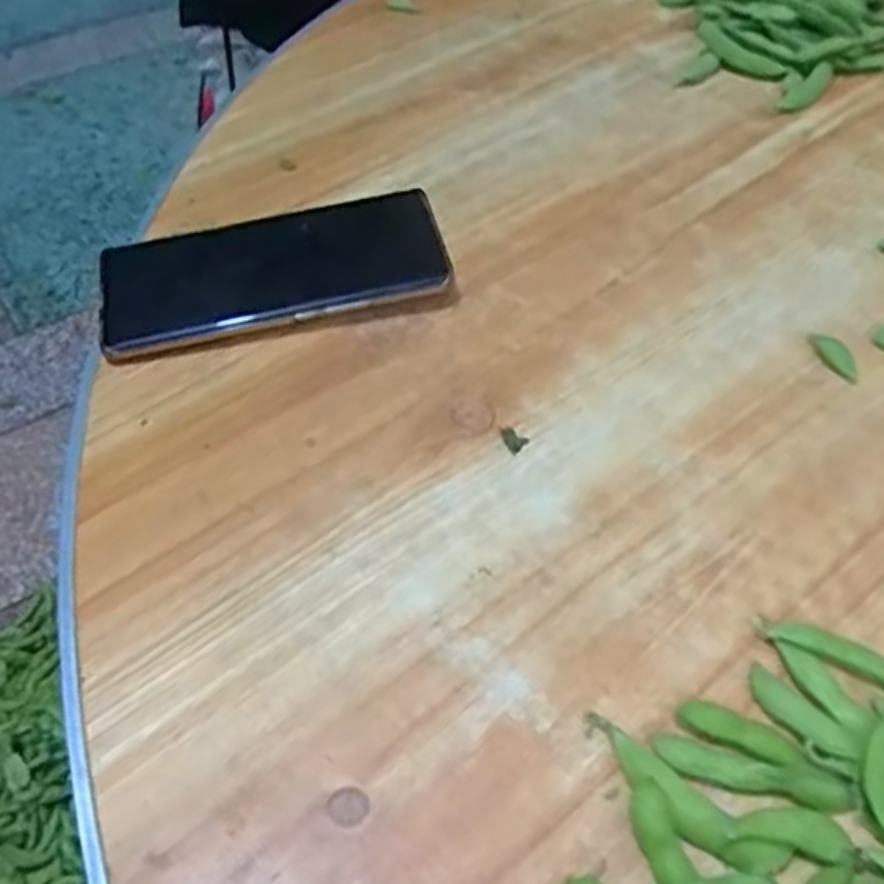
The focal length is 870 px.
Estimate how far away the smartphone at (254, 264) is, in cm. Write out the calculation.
Edges: (101, 310), (443, 237)
Real size across the line of sight ≈ 16.8 cm
Size in the image = √((443 - 101)² + (310 - 237)²) = 350 px
Depth = focal length · real size / size in the image = 870 · 16.8 / 350 = 41.8 cm
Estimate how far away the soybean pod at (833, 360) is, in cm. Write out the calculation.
Edges: (809, 334), (856, 381)
Real size across the line of sight ≈ 3.0 cm
Size in the image = √((856 - 809)² + (381 - 334)²) = 66 px
Depth = focal length · real size / size in the image = 870 · 3.0 / 66 = 39.5 cm
